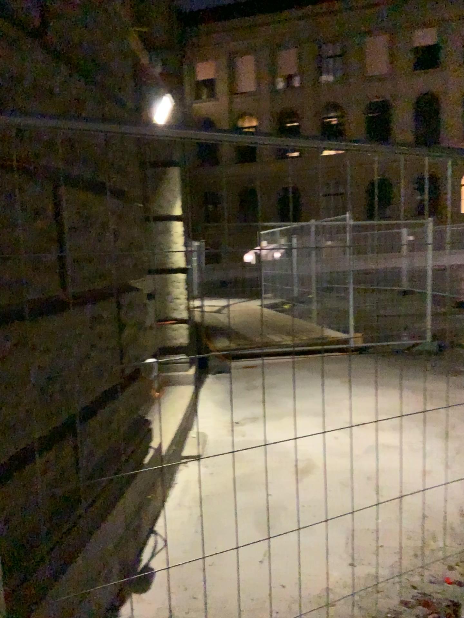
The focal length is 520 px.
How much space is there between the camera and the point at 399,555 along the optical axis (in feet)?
8.80

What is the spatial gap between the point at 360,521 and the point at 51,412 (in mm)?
1977

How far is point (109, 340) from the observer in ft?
8.27

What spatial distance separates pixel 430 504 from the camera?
3018mm

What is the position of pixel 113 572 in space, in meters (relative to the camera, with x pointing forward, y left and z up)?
(2.16, 0.49, -1.13)

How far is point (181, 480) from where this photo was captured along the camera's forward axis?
3418mm

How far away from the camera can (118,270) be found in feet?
8.81

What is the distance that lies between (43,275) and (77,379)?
0.46 m

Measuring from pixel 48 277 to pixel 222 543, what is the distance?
1.74 m

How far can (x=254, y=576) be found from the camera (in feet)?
8.27

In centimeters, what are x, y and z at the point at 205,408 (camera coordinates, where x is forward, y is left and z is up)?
(437, 22, -90)

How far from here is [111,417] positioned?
2.43 m

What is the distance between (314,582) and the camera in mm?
2498

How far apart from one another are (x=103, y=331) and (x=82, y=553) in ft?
3.14

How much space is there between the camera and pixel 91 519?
6.80 ft

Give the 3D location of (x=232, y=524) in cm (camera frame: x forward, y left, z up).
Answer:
(296, -1, -128)
